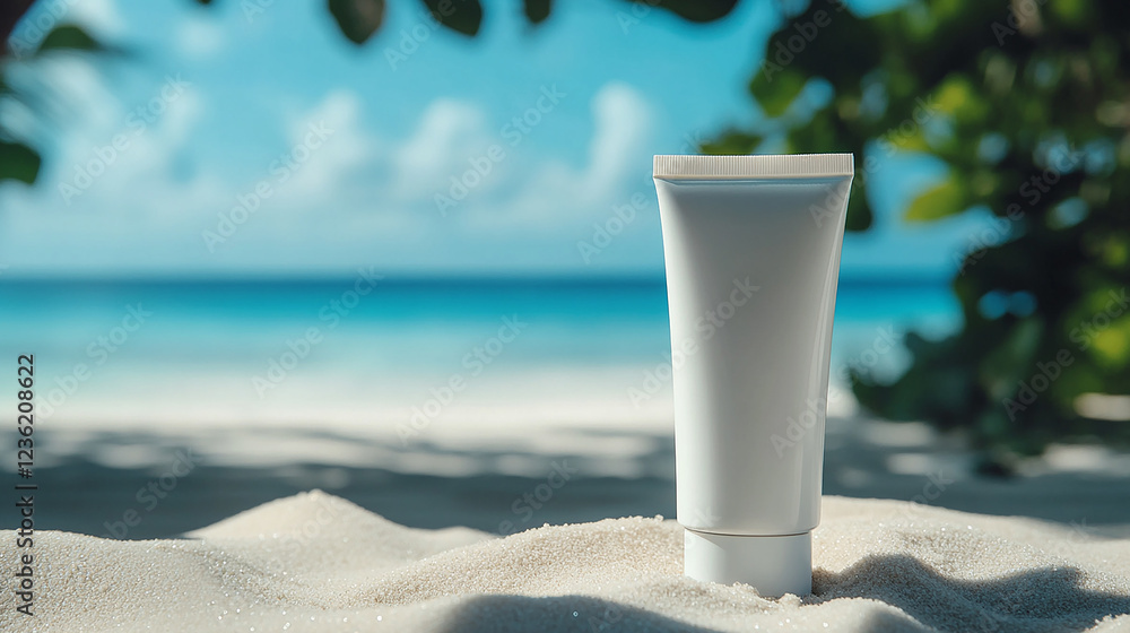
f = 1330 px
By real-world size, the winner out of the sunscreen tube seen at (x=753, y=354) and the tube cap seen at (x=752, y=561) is the sunscreen tube.
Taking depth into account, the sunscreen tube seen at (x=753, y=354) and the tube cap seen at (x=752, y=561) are 7.2 cm apart.
